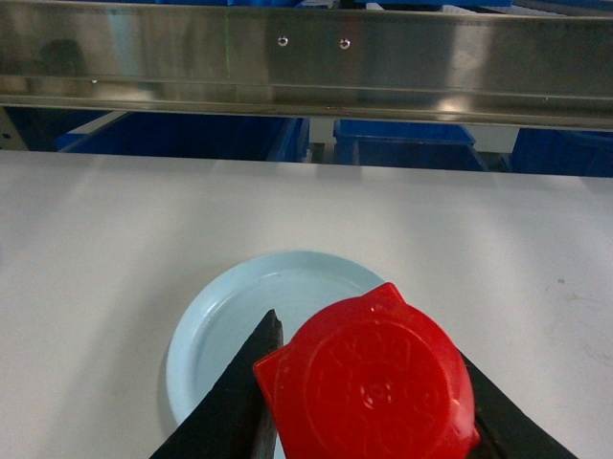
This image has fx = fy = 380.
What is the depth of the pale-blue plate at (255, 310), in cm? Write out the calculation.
Real span ~ 16.4 cm
Opposite edges: (165, 373), (335, 255)
Span in the image = sqrt((335 - 165)**2 + (373 - 255)**2) = 207 px
Depth = focal length * real span / span in the image = 380 * 16.4 / 207 = 30.1 cm
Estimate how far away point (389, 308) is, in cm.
6.9
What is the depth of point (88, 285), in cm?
33.4
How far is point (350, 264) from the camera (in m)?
0.335
